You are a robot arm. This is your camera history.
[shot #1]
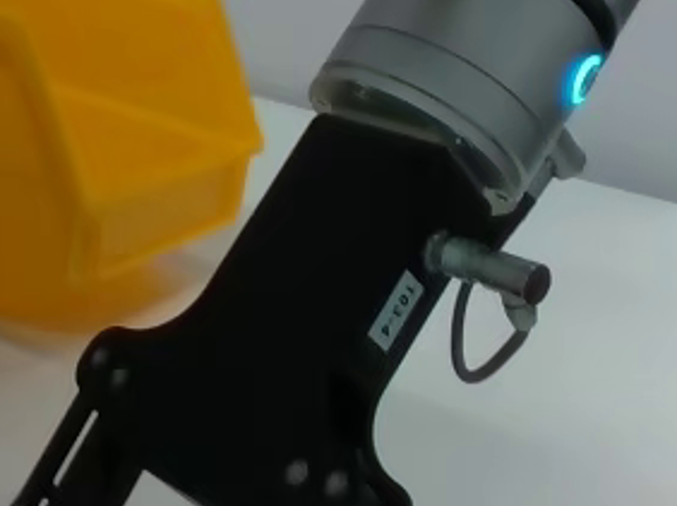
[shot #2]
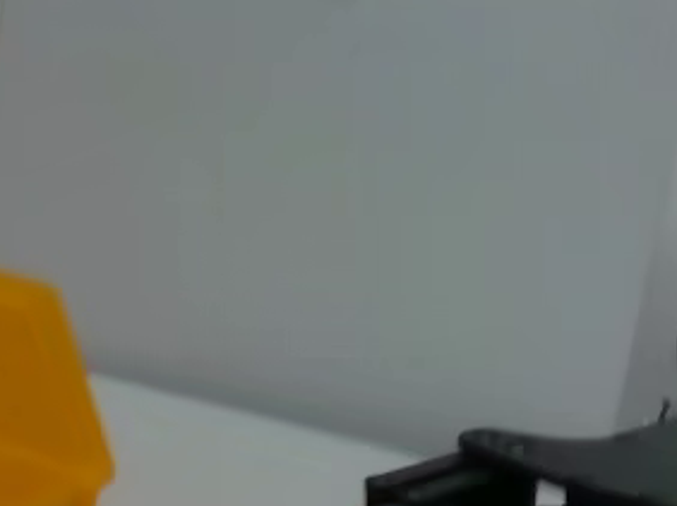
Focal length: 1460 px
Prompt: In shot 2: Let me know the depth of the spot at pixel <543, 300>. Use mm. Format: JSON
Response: {"estimate_mm": 849}

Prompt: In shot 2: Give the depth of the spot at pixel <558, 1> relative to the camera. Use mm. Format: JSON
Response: {"estimate_mm": 825}

